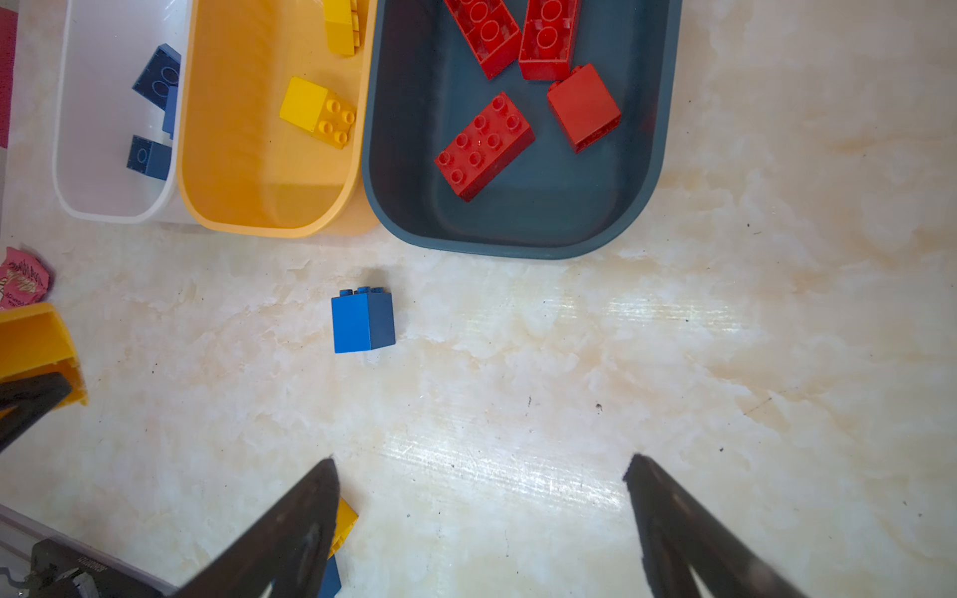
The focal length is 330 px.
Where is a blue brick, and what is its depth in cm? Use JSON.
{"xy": [364, 322], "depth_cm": 23.7}
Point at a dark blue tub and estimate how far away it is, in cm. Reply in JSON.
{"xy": [559, 202], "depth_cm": 22.7}
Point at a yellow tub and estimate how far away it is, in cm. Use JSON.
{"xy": [264, 181], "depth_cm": 30.1}
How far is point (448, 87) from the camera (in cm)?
25.4
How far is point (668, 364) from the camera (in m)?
0.208
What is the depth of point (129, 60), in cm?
33.4
